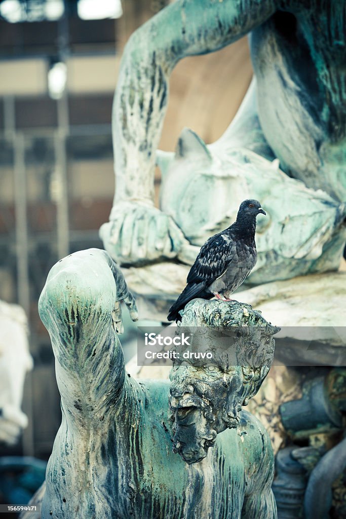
breadth of the pigeon seen at (x=222, y=261): 0.4 feet.
object length the pigeon seen at (x=222, y=261): 1.0 feet.
